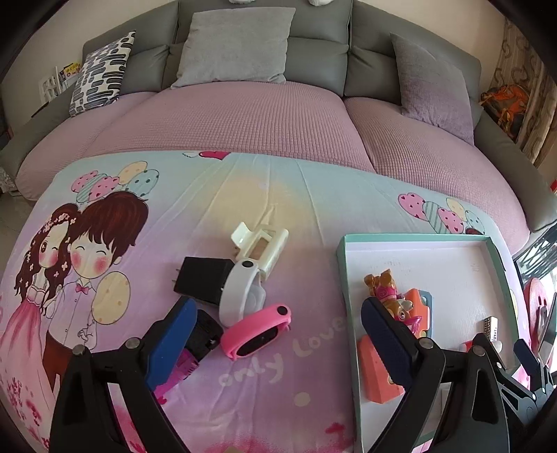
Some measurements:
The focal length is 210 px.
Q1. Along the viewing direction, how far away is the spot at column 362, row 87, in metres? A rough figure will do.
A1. 0.64

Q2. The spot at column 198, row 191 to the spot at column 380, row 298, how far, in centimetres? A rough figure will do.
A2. 25

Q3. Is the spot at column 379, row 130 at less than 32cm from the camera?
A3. no

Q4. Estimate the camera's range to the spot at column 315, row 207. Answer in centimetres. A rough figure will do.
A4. 26

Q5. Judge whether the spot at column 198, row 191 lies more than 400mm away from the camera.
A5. no

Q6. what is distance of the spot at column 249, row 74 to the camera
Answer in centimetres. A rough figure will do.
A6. 54

